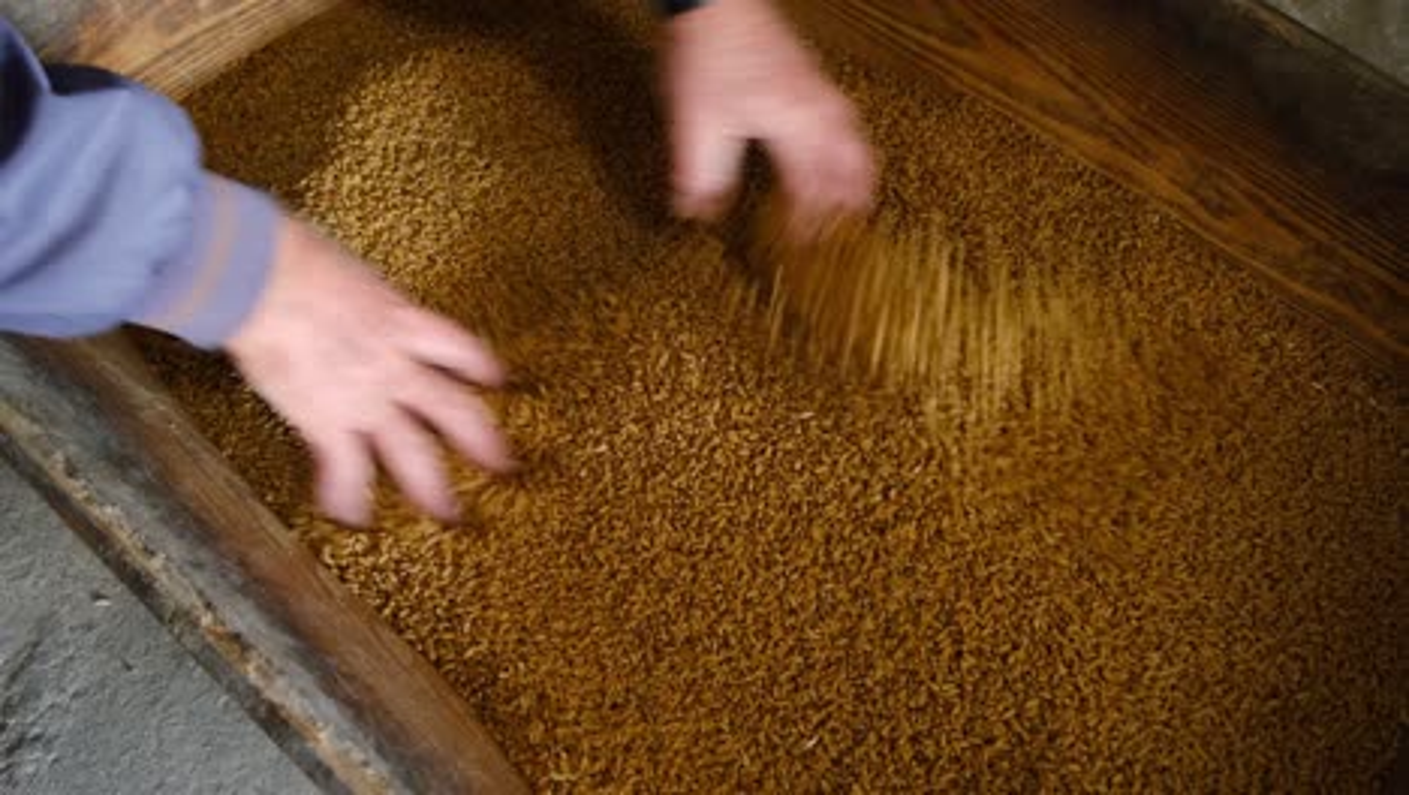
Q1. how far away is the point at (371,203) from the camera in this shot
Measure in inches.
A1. Approximately 51.7 in

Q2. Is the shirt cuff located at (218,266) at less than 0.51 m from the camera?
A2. No

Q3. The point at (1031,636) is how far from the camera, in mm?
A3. Approximately 1188 mm

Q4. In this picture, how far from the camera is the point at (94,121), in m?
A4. Approximately 1.038 m

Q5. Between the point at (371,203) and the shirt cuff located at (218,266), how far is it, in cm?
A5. Approximately 21.3 cm

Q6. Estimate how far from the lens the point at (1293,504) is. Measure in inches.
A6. Approximately 49.7 in

